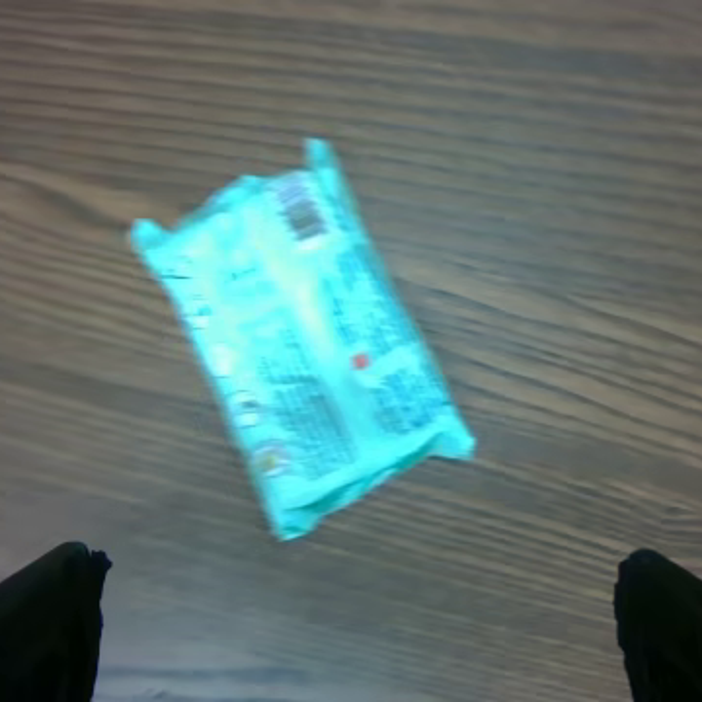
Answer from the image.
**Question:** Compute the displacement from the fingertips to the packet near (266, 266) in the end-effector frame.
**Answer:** left 0.04 m, up 0.00 m, forward 0.14 m

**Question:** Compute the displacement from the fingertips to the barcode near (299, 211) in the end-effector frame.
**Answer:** left 0.03 m, up 0.02 m, forward 0.15 m

